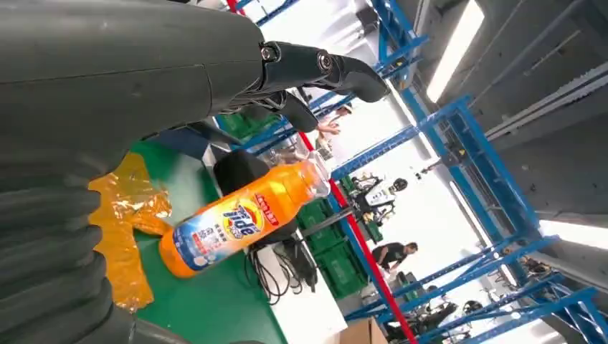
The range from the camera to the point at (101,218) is 450 mm.
